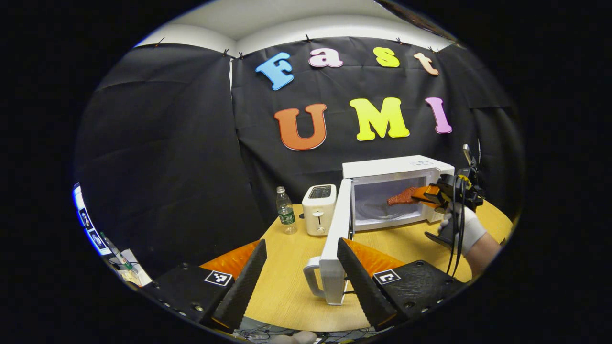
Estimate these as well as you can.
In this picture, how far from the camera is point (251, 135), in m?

Around 0.826 metres.

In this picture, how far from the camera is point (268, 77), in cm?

That's 78.1 centimetres.

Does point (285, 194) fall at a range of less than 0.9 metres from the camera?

yes

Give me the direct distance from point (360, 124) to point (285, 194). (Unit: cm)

About 62.2 centimetres apart.

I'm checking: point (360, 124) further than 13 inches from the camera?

yes

